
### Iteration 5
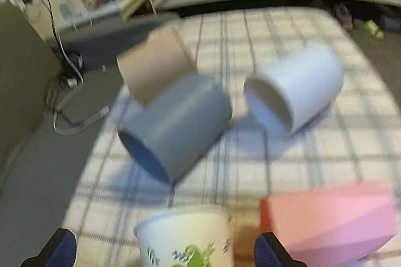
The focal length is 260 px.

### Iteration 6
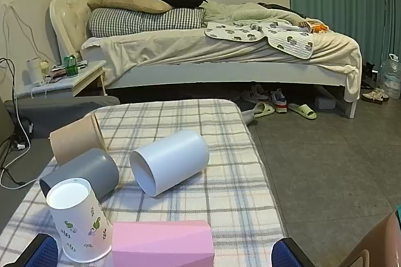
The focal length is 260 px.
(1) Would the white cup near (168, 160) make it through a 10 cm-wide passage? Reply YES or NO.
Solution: YES.
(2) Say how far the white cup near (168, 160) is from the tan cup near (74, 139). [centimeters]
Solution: 17.4
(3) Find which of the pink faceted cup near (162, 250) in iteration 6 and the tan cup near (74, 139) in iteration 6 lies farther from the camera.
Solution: tan cup
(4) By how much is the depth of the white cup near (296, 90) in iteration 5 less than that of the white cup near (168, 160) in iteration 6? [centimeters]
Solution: 14.0
